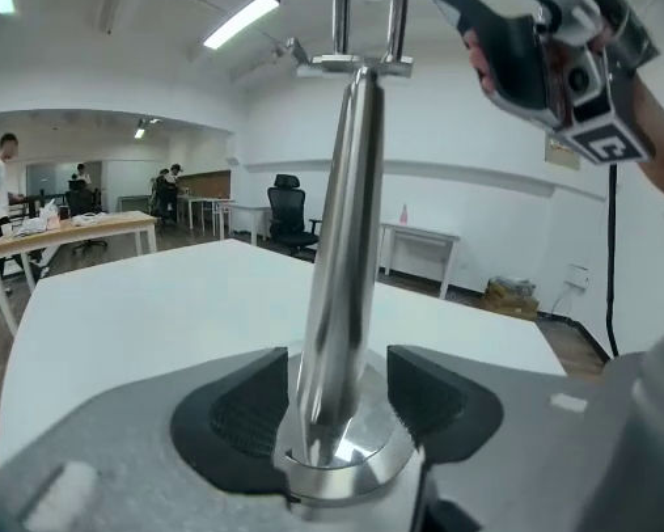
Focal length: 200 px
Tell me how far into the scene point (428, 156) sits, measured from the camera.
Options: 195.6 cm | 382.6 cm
195.6 cm
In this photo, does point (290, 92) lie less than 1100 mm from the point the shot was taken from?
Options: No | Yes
No
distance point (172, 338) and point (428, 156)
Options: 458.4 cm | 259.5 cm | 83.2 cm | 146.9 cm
259.5 cm
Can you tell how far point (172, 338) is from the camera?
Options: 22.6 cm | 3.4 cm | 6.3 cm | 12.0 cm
22.6 cm
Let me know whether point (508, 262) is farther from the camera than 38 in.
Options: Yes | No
Yes
